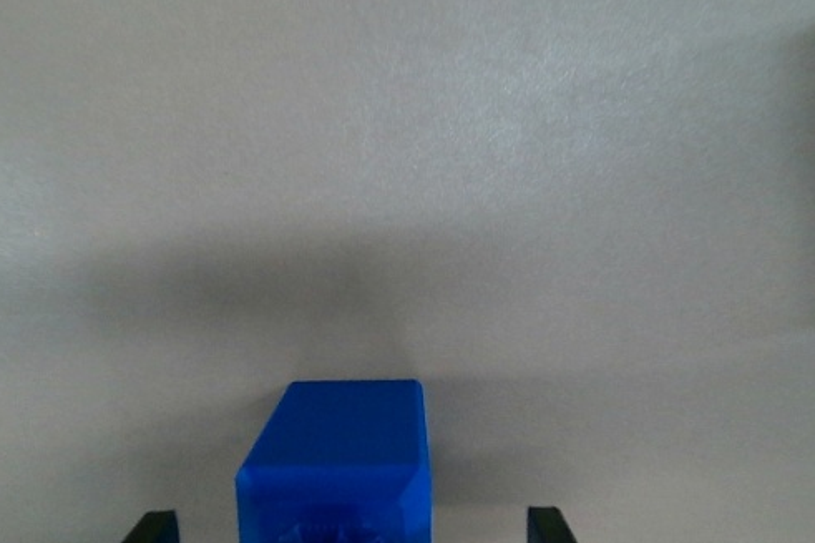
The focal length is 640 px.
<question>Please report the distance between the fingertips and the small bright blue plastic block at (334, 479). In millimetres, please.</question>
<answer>About 14 mm.</answer>
